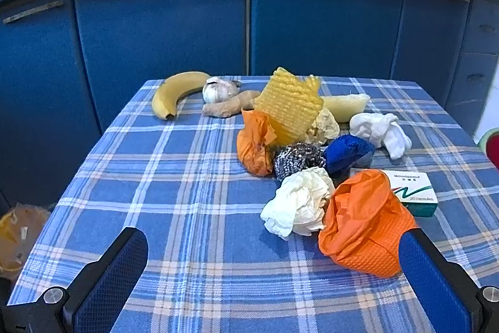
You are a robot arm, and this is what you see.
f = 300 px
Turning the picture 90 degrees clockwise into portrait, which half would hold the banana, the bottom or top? top
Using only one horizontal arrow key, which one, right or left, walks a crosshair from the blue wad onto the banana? left
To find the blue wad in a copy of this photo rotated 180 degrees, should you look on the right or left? left
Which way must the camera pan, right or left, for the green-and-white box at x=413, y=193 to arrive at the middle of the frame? right
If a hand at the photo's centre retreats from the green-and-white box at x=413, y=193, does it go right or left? left
